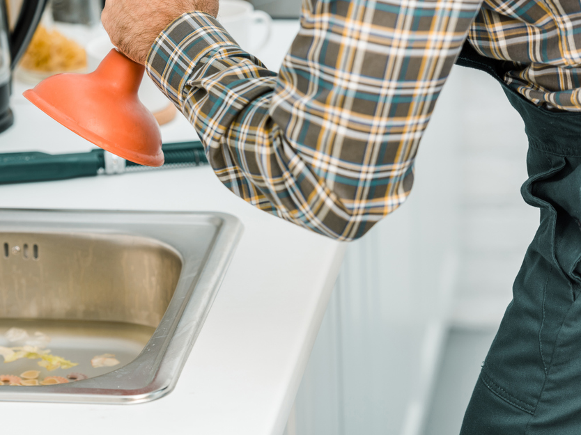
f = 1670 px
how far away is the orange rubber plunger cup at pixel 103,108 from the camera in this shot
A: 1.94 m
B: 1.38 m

B

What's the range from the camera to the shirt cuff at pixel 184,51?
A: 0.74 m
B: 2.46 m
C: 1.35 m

C

